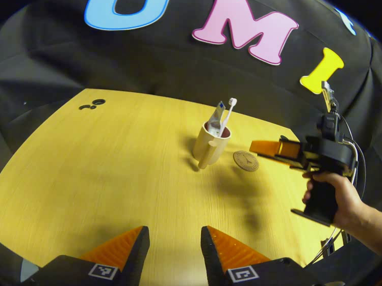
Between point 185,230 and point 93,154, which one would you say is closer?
point 185,230

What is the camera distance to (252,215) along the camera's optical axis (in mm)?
336

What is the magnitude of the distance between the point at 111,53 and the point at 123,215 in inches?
24.38

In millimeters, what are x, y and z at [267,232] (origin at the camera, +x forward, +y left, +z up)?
(303, -190, -236)

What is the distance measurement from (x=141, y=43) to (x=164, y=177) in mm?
524

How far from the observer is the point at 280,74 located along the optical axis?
559 millimetres

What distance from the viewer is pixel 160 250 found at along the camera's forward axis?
0.225 meters

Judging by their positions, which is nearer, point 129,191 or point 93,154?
point 129,191

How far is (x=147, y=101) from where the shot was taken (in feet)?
2.090

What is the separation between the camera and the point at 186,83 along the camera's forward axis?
62.9cm

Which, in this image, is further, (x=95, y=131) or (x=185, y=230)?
(x=95, y=131)

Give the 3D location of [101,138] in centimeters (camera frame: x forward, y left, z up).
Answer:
(40.4, 24.7, 1.8)

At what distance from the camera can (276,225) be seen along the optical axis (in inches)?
12.84

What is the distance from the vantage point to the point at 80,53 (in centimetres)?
43.9

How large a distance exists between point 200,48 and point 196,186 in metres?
0.522

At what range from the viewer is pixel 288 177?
1.602ft

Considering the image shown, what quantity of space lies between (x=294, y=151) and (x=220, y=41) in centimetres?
48.1

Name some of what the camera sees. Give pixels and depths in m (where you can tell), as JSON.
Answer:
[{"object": "round brown coaster", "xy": [245, 160], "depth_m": 0.496}, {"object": "beige cup", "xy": [209, 145], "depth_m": 0.348}, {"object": "yellow wooden desktop", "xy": [98, 175], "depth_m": 0.314}, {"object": "white toothbrush", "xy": [231, 103]}]
